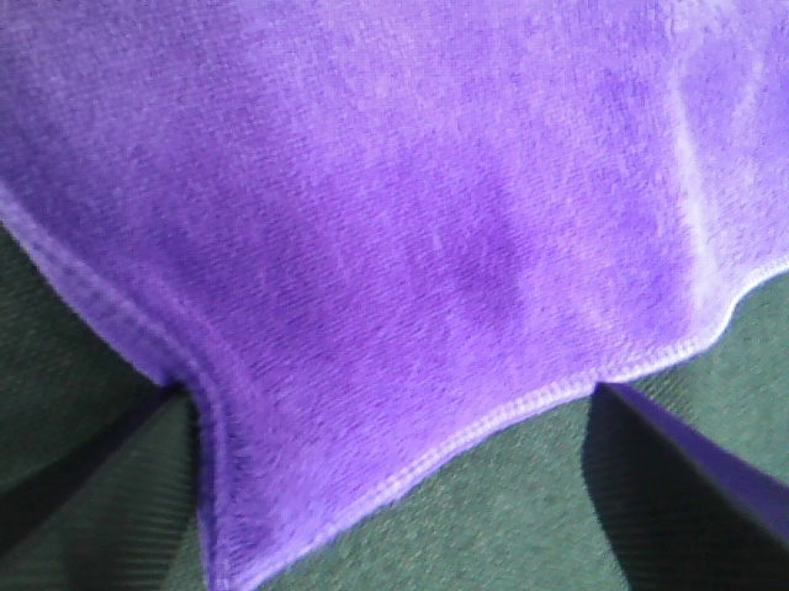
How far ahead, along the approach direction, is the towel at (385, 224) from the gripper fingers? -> 19 mm
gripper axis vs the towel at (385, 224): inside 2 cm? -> No
